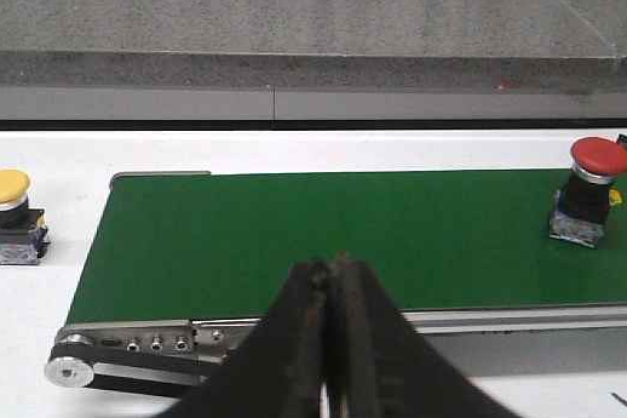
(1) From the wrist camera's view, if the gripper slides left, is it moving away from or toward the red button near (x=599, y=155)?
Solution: away from
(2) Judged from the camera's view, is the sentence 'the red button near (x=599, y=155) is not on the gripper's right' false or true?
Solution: false
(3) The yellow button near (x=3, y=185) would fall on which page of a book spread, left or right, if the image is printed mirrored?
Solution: right
